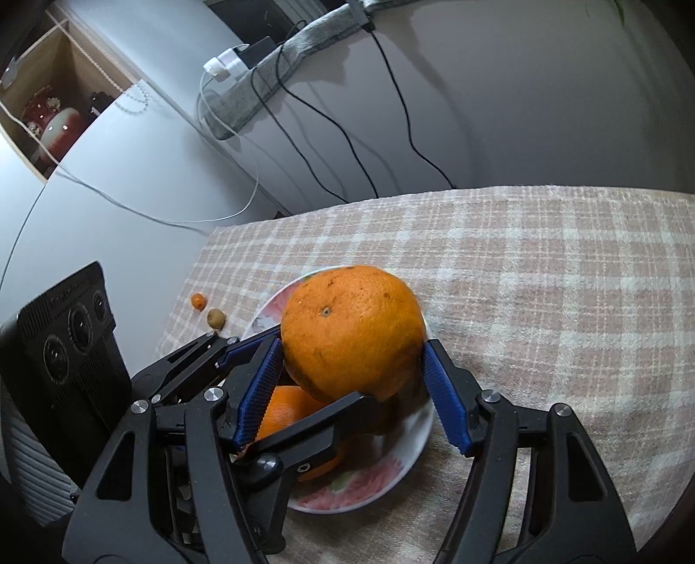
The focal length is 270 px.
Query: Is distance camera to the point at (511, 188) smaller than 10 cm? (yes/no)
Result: No.
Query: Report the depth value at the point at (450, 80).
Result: About 26.3 cm.
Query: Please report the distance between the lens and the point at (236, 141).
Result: About 50.0 cm.
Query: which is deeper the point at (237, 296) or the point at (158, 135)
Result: The point at (158, 135).
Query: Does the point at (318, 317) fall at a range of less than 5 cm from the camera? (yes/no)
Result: No.
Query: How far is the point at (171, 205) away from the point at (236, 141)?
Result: About 19.7 cm.
